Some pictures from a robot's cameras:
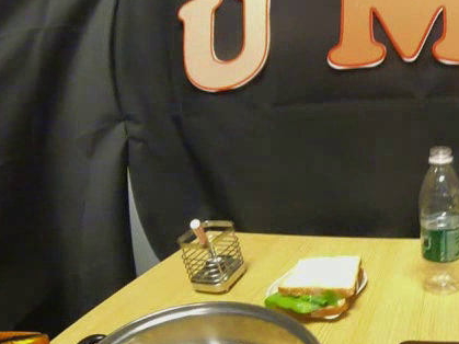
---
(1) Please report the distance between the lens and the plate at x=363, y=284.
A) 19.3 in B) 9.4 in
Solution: A
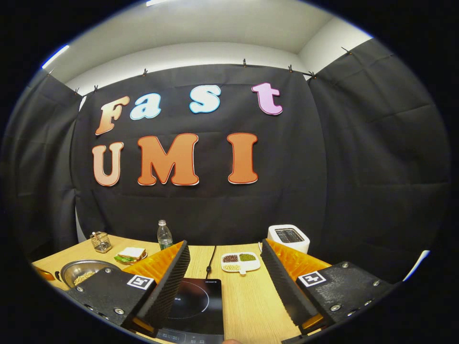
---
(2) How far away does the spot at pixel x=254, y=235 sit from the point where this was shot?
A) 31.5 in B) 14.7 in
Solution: A
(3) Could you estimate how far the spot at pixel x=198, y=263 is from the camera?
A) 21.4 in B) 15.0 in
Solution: A
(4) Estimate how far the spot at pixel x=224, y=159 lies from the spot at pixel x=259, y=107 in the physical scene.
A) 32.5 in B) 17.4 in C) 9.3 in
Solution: B
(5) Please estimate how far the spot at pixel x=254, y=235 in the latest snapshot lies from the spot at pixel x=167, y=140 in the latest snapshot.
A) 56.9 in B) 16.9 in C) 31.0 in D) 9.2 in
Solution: C
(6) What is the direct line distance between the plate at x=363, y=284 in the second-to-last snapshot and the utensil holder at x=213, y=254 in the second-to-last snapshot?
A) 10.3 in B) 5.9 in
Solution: A
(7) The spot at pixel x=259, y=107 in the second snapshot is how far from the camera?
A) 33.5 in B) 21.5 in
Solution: A
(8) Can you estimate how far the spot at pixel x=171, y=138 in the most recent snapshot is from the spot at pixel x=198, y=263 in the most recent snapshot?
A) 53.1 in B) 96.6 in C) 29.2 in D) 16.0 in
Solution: C
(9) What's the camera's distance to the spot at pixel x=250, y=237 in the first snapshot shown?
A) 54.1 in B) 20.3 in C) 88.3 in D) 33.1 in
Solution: D
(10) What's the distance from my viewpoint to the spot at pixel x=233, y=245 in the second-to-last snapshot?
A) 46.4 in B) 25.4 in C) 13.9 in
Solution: B
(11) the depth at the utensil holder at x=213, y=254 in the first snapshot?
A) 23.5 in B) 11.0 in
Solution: A
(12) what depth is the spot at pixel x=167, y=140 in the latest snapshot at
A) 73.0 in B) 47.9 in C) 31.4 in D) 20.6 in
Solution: C
